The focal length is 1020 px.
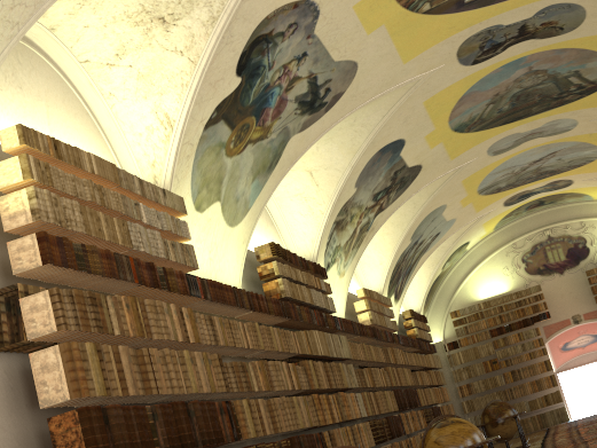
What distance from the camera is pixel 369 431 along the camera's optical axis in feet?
62.7

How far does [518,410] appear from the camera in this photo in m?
35.1

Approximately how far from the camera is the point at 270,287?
1631 centimetres

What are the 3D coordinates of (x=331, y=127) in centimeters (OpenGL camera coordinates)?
(57, 163, -1716)

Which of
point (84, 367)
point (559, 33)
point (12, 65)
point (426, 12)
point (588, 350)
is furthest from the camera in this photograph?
point (588, 350)

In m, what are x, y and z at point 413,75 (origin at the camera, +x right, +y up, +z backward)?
(2.02, 2.63, -17.79)

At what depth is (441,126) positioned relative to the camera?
21.5 m

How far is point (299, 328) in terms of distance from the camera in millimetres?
17519

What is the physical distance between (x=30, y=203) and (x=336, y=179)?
11.4 metres

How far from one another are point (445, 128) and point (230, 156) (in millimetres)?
8602

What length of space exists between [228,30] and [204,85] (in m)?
0.78

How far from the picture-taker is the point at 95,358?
28.9 ft

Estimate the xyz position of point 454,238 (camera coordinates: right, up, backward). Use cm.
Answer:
(526, -50, -3400)

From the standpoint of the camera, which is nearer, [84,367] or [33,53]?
[84,367]

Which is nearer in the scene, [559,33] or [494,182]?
[559,33]

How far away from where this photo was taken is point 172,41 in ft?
39.5

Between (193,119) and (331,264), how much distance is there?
9383mm

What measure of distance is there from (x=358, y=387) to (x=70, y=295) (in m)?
11.6

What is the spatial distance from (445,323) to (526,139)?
41.5ft

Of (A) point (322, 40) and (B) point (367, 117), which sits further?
(B) point (367, 117)

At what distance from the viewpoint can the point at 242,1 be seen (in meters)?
12.0

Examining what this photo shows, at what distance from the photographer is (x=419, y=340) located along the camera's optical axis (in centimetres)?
3116

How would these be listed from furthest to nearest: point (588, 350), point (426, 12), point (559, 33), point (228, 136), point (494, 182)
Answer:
point (588, 350), point (494, 182), point (559, 33), point (426, 12), point (228, 136)
